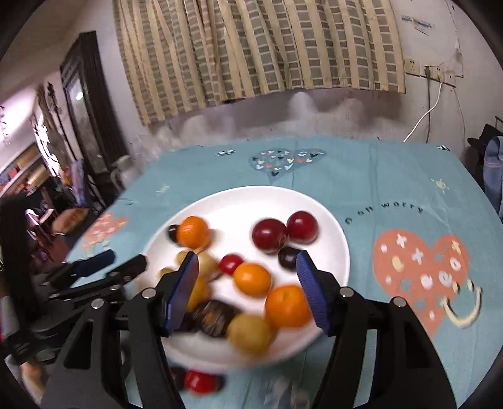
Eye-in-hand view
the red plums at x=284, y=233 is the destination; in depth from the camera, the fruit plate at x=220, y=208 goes closer
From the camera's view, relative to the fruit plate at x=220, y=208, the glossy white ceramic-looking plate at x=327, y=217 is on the right.
